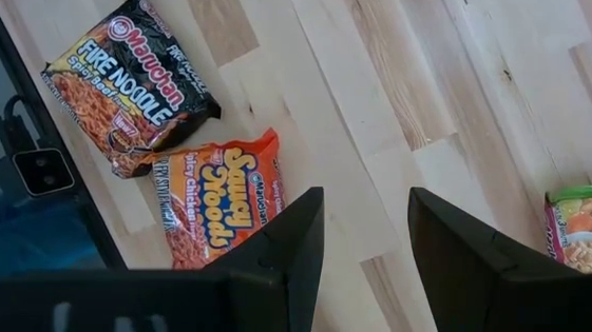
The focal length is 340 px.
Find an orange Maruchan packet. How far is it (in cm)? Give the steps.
Position in the image: (220, 191)
Edge pixels: (163, 214), (281, 188)
Size in pixels = sqrt((281 - 163)^2 + (214 - 188)^2) = 121 px
Real size: about 10.7 cm
Distance = focal length * real size / size in pixels = 340 * 10.7 / 121 = 30.1 cm
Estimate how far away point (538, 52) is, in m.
0.291
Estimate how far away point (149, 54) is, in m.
0.302
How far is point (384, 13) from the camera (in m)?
0.302
